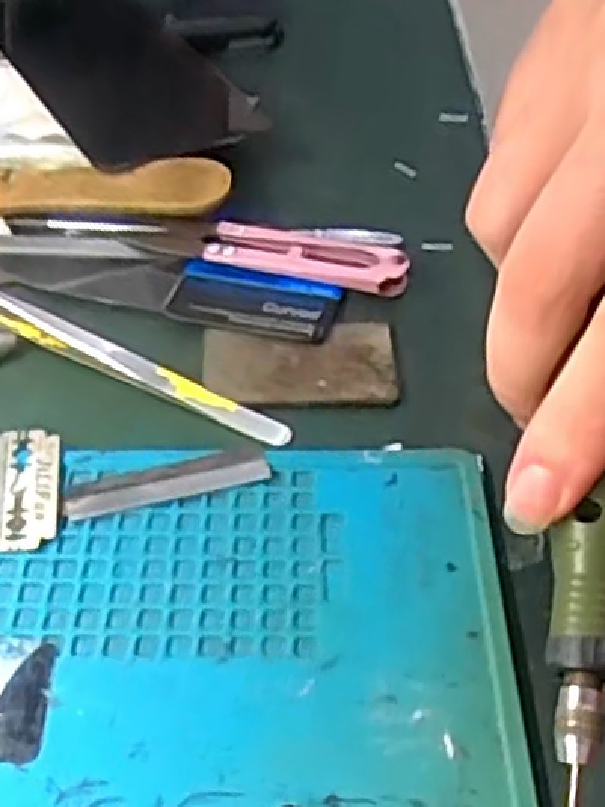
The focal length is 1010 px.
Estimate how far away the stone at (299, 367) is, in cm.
32.0
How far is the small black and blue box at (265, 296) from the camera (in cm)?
33.7
